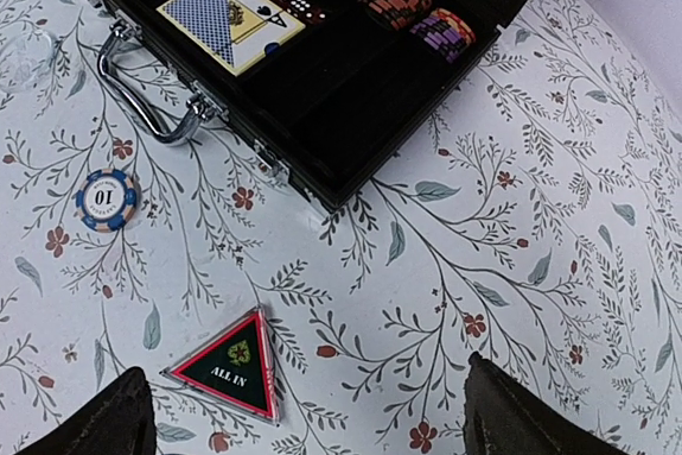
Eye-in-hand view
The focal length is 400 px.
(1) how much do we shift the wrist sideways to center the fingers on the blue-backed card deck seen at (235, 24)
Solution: left 4.7 cm
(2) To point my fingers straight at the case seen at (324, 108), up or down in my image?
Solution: up
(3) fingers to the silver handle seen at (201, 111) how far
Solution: 18.1 cm
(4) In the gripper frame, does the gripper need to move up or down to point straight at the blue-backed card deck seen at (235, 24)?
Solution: up
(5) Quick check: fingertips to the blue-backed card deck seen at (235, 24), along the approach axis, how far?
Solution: 21.9 cm
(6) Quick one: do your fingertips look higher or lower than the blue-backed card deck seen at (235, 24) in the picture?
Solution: lower
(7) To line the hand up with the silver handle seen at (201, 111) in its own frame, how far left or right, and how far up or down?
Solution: left 6.2 cm / up 2.7 cm
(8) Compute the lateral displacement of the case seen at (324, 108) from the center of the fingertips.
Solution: right 1.1 cm
